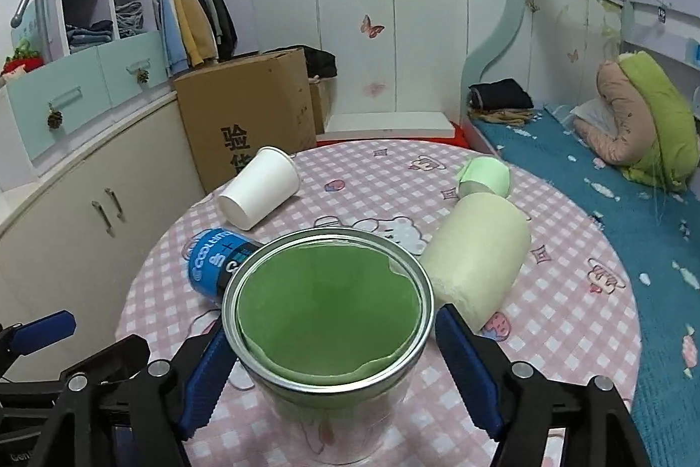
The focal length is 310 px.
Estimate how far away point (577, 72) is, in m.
1.256
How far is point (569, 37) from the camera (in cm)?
114.4
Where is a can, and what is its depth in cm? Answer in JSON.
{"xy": [339, 425], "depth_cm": 9.4}
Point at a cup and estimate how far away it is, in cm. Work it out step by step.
Position in the image: (267, 183)
Edge pixels: (232, 223), (289, 157)
Size in pixels = √((289 - 232)² + (223 - 157)²) = 87 px
Real size ≈ 10.3 cm
Distance from the camera = focal length × real size / size in pixels = 310 × 10.3 / 87 = 36.7 cm
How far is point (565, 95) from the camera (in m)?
1.365
